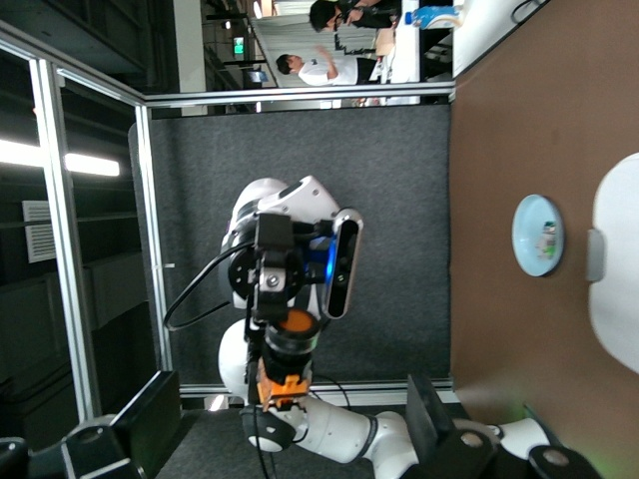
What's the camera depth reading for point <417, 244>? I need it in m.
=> 1.56
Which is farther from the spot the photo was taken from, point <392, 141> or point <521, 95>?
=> point <392, 141>
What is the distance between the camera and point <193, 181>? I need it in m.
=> 1.61
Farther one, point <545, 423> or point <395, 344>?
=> point <395, 344>
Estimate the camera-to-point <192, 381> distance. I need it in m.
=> 1.67
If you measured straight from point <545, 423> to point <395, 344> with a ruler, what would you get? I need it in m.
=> 0.77
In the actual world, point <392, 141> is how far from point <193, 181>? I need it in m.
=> 0.83
